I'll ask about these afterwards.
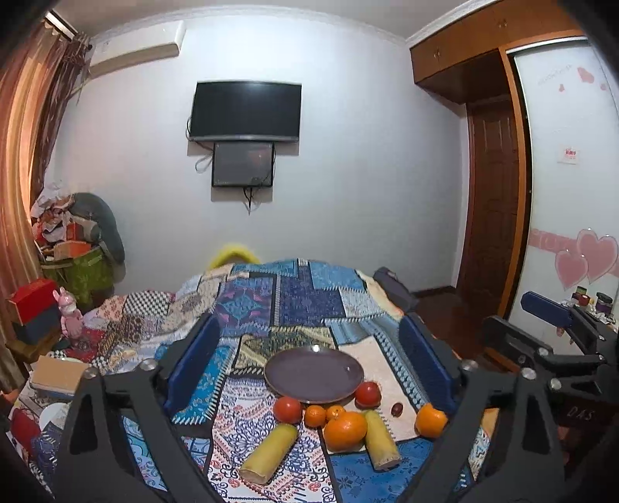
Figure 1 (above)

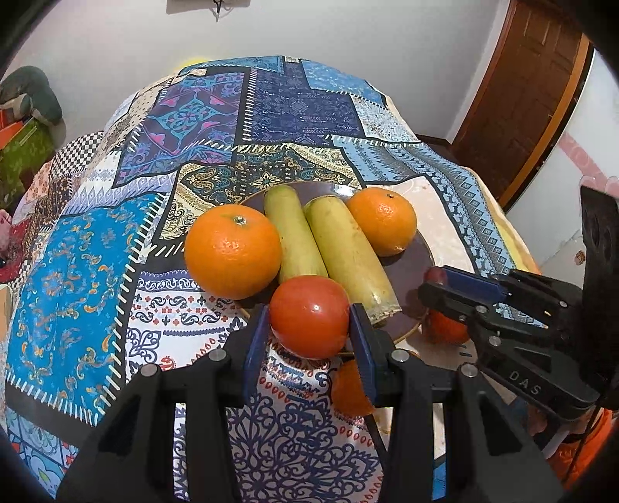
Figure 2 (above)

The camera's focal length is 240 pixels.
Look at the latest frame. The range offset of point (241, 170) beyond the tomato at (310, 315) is 0.18 m.
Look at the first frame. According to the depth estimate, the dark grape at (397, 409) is 0.31 m from the camera.
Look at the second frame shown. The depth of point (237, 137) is 0.32 m.
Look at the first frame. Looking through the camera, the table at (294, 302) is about 0.73 m away.
